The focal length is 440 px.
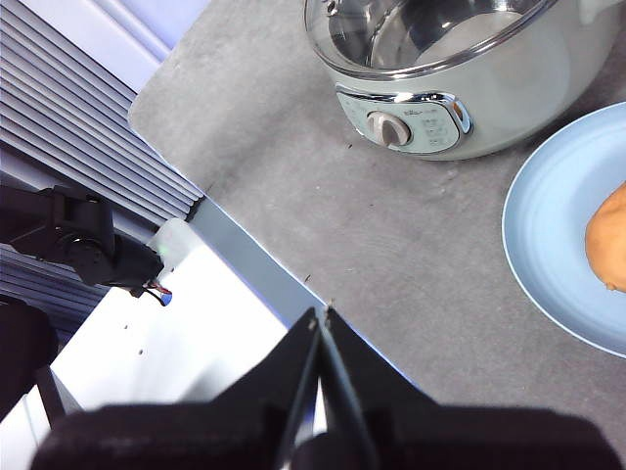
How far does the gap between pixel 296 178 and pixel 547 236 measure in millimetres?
277

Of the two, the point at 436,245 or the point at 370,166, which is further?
the point at 370,166

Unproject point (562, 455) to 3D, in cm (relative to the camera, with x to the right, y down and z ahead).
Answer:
(2.9, 2.7, 5.4)

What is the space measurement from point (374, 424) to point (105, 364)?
0.580 meters

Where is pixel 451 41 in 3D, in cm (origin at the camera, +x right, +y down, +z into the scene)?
(13.8, -20.3, 47.0)

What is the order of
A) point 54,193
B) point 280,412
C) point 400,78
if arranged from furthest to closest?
1. point 54,193
2. point 400,78
3. point 280,412

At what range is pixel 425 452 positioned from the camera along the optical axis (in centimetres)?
5.3

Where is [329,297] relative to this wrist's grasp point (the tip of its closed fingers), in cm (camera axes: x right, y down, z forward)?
(0.8, 3.7, 30.2)

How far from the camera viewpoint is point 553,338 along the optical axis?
0.327m

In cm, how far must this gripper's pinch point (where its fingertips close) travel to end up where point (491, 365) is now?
25.6

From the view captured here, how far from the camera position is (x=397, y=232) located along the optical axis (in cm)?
42.7

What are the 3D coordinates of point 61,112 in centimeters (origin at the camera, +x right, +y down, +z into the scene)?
(-75.9, -35.5, 129.6)

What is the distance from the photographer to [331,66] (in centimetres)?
36.9

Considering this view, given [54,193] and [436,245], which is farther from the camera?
[54,193]

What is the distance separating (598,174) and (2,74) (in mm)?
1374

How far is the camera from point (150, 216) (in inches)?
66.34

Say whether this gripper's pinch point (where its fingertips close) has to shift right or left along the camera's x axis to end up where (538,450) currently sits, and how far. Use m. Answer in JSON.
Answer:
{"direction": "right", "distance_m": 0.026}

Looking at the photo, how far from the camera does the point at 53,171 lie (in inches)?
53.70

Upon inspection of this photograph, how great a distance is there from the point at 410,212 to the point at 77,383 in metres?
0.474

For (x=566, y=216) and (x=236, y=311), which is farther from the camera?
(x=236, y=311)

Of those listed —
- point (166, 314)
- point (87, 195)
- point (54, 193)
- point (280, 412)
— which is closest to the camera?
point (280, 412)

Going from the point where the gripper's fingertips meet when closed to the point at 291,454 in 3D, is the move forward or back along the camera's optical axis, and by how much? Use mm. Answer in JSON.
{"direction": "back", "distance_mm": 51}

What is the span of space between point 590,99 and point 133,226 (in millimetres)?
1592

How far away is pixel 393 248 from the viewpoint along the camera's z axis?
423 millimetres

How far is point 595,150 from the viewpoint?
35.7 centimetres

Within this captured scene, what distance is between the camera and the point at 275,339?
45.2cm
